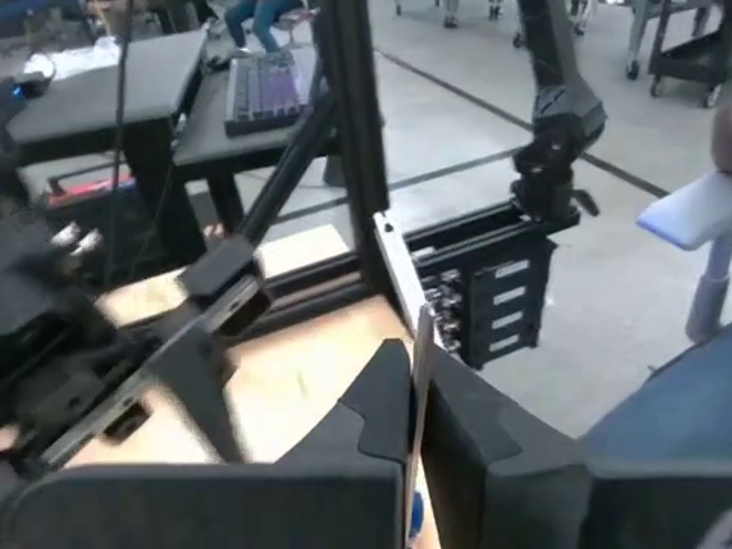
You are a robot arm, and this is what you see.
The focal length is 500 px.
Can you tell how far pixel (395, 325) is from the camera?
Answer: Approximately 52.8 centimeters.
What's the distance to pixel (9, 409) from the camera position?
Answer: Its depth is about 18.4 centimeters.
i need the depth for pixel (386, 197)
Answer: Roughly 50.9 centimeters from the viewpoint.
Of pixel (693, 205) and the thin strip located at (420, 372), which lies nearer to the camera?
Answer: The thin strip located at (420, 372) is the nearer one.
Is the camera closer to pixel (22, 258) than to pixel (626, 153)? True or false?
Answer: true
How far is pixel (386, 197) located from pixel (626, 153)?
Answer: About 274.0 centimeters, straight-line.
